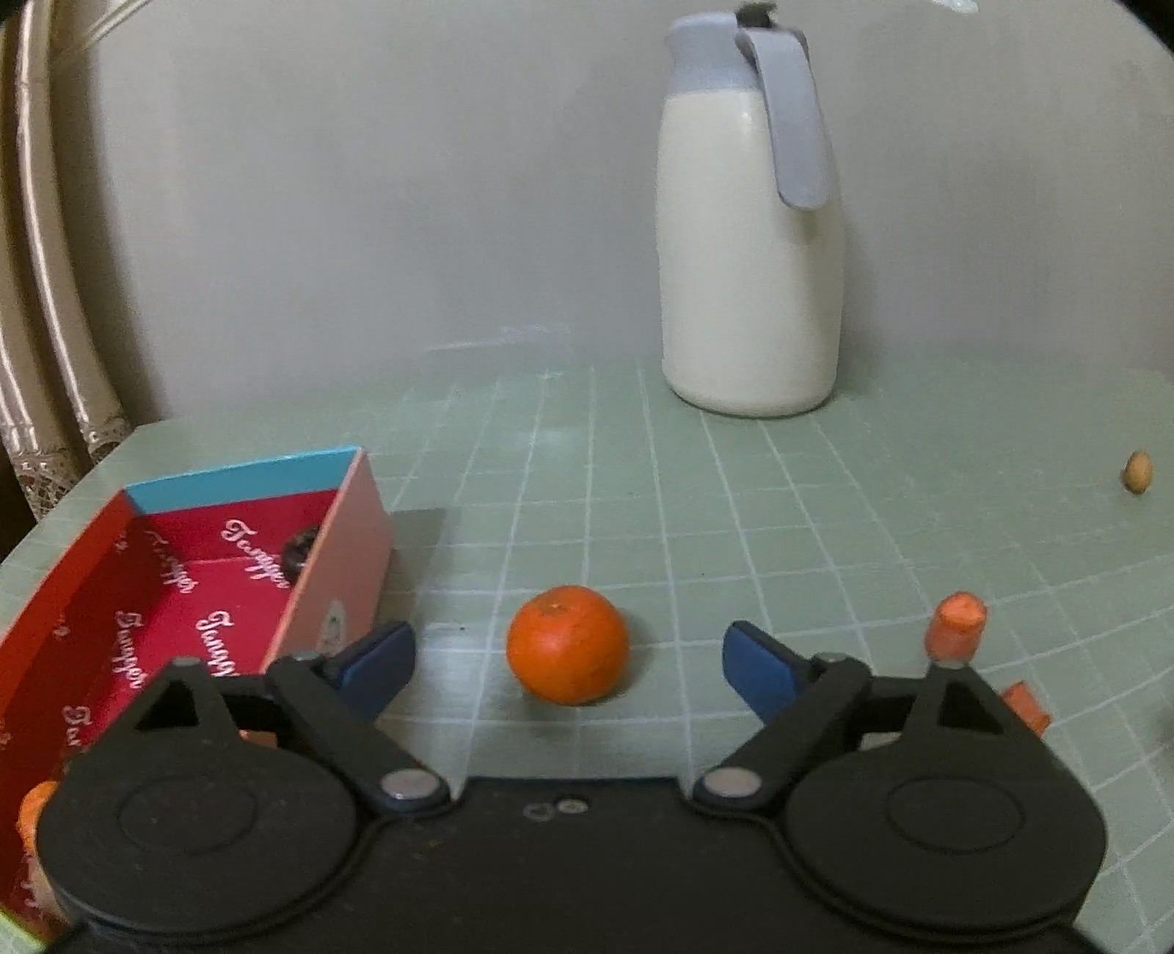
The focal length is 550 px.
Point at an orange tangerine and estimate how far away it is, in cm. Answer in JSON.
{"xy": [568, 643], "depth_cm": 16.5}
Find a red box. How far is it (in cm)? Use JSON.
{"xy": [183, 586], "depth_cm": 24.3}
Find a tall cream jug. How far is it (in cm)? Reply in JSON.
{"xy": [747, 221], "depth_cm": 27.3}
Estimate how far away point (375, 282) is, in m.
0.456
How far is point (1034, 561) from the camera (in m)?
0.201
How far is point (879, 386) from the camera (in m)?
0.375
